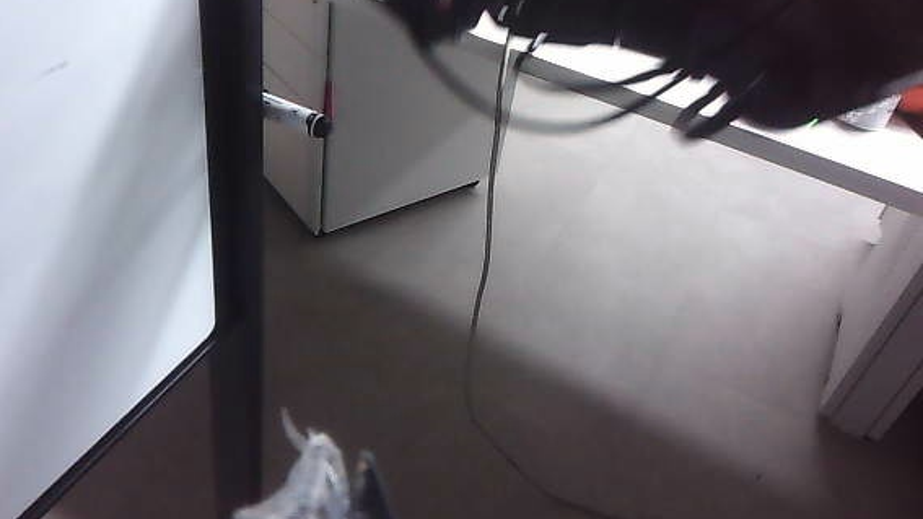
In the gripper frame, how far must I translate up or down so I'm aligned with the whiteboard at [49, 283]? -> 148 millimeters down.
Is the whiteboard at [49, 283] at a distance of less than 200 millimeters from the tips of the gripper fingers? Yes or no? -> No.
